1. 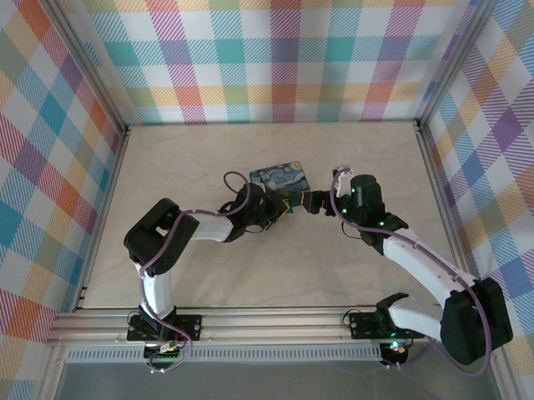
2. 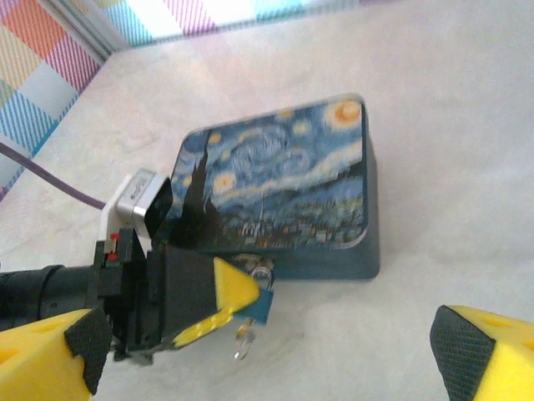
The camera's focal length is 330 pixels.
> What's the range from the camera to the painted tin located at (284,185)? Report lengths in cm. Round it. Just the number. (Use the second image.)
24
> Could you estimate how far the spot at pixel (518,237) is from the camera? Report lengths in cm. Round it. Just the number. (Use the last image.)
23
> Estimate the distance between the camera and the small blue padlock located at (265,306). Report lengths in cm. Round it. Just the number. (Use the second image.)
23
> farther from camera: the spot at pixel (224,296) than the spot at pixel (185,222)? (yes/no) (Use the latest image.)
No
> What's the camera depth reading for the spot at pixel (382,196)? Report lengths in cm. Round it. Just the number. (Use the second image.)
29
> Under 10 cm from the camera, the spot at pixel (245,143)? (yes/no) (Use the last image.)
No
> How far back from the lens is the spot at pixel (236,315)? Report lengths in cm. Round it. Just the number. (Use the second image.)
22
